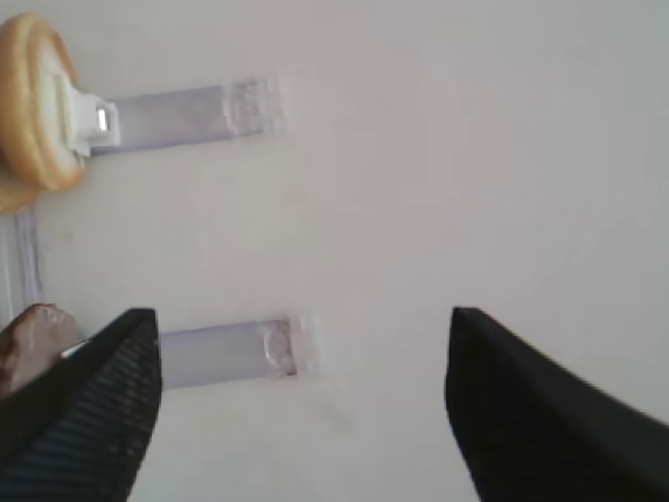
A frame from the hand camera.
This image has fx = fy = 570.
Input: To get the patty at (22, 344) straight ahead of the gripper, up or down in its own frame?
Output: down
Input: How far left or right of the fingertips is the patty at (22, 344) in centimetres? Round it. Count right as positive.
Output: -13
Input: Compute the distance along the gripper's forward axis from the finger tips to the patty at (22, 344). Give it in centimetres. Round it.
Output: 13
